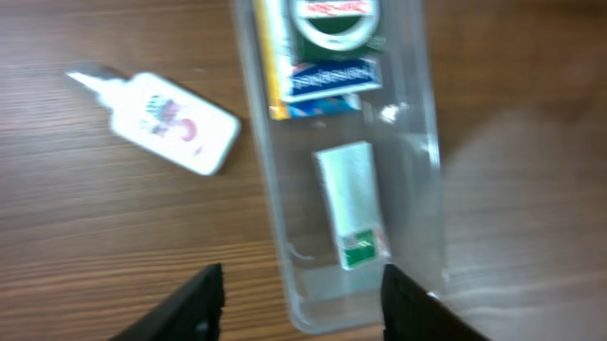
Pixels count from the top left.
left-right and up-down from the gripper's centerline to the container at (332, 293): Right 3.1 cm and down 19.6 cm
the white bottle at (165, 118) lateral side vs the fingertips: Left
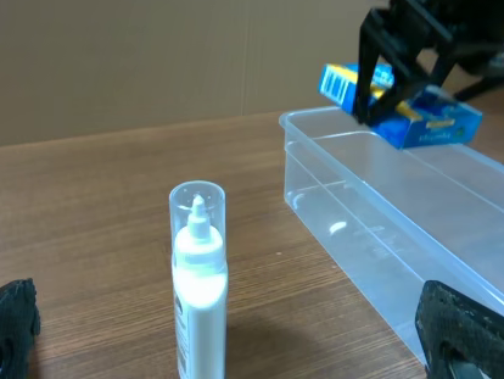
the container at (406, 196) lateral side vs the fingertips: Right
